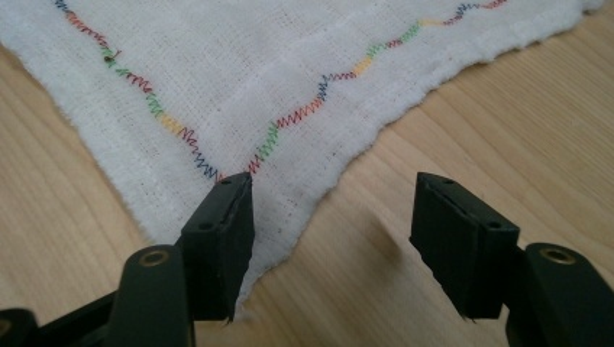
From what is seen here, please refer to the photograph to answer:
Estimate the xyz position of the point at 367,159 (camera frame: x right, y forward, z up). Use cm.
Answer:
(2.4, 12.6, 0.5)

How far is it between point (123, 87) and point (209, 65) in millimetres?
34

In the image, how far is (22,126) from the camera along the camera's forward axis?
112mm

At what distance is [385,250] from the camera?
112 mm

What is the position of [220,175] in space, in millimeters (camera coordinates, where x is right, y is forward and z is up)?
(-27, 98, -1)

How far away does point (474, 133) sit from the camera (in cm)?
13.8

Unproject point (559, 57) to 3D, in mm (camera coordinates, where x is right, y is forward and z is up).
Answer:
(133, 164, 61)

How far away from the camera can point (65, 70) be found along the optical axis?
4.77 inches

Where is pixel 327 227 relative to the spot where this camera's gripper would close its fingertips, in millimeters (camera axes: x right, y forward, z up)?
(-1, 1, -13)

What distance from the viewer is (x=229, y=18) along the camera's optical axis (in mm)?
136

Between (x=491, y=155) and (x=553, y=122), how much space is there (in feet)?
0.137

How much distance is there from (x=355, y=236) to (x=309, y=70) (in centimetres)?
7.4

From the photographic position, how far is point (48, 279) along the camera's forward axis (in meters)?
0.095

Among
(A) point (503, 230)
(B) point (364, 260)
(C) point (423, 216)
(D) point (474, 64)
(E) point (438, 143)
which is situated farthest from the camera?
(D) point (474, 64)

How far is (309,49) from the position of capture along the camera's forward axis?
144 millimetres

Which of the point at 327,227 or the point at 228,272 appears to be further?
the point at 327,227

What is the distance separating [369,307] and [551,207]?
0.089 metres

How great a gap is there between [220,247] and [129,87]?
0.091 meters

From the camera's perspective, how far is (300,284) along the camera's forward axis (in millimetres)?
104

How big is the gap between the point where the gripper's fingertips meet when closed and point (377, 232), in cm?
2.3

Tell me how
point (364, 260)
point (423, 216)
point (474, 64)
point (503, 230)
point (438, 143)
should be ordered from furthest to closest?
1. point (474, 64)
2. point (438, 143)
3. point (364, 260)
4. point (423, 216)
5. point (503, 230)

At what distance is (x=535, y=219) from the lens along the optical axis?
126mm

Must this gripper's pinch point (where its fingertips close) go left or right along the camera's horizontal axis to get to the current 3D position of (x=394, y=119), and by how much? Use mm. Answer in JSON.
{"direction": "right", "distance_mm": 29}

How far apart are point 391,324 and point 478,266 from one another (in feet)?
0.159

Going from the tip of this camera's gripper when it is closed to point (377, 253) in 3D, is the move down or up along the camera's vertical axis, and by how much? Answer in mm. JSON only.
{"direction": "down", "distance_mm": 22}

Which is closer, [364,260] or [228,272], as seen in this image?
[228,272]

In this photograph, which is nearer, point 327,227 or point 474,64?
point 327,227
